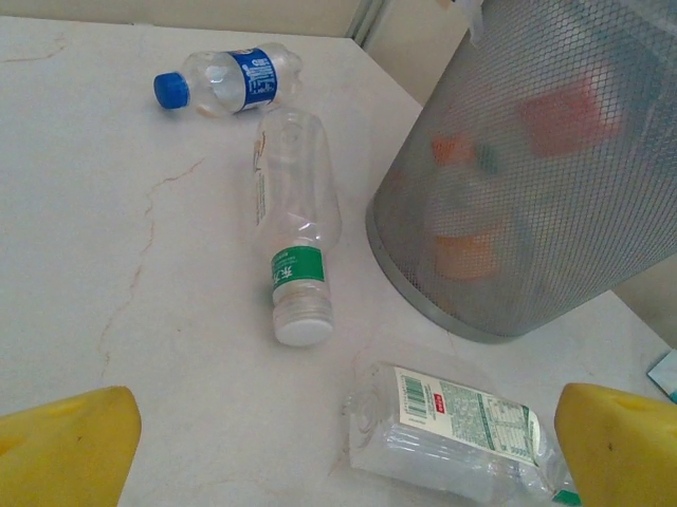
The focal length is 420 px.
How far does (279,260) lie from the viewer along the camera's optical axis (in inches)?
11.39

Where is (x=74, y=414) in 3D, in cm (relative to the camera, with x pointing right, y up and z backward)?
(-5.0, -3.0, -7.7)

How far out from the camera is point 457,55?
295mm

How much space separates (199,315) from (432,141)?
21.1 cm

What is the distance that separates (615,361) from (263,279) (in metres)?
0.397

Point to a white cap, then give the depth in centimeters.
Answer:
(304, 332), 27.3 centimeters

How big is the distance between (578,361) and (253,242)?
1.143 ft

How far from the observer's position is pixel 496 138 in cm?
27.0

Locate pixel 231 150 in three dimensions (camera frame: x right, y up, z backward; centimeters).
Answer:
(-10.4, 9.8, -39.9)

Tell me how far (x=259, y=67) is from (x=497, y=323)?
330 millimetres

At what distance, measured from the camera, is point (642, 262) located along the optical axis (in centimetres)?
28.9

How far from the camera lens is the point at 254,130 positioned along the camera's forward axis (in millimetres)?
432

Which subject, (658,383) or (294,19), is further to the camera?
(294,19)

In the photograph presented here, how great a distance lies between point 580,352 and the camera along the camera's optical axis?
43.5 centimetres

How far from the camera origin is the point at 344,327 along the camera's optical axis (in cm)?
32.5

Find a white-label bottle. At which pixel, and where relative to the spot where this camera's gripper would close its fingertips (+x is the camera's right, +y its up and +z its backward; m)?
(455, 428), offset (0.065, -0.066, -0.145)

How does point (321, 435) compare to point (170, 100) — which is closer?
point (321, 435)

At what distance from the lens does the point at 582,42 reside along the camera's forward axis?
218mm
